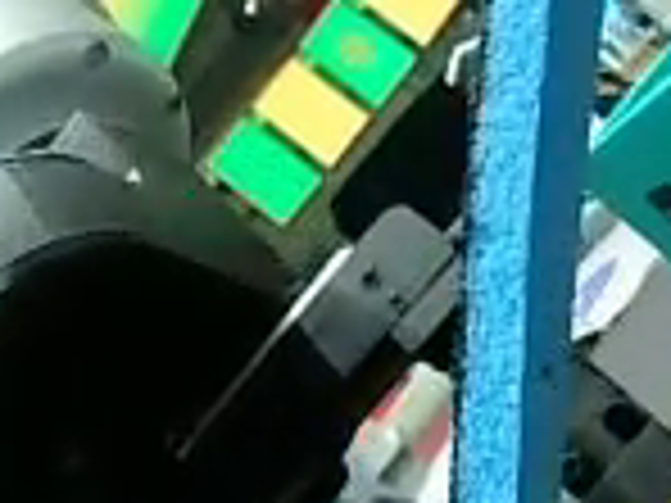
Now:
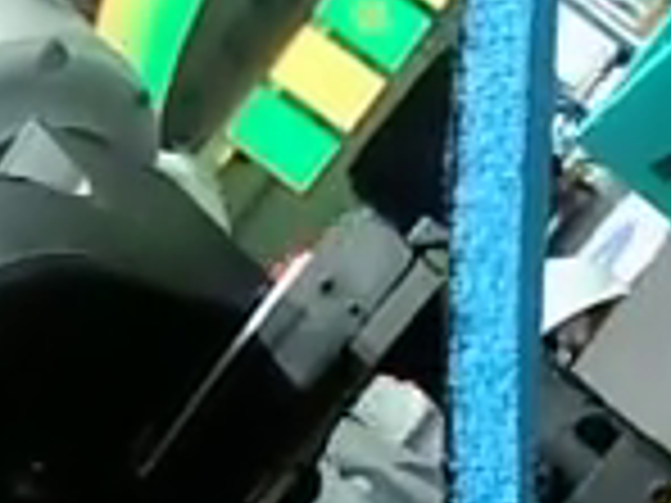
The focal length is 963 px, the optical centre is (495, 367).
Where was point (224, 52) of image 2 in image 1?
[208, 82]
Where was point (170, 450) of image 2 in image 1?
[205, 434]
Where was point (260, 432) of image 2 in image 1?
[297, 421]
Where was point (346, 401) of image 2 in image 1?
[378, 393]
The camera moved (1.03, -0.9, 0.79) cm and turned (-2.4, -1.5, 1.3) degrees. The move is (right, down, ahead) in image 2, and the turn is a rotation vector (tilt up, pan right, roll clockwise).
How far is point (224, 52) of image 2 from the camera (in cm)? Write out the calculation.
Same point in image 1: (208, 82)
Lens distortion: too large to triangulate
Depth ≈ 753.6 cm
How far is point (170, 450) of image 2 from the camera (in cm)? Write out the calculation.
Same point in image 1: (205, 434)
Lens distortion: too large to triangulate
Depth ≈ 17.3 cm
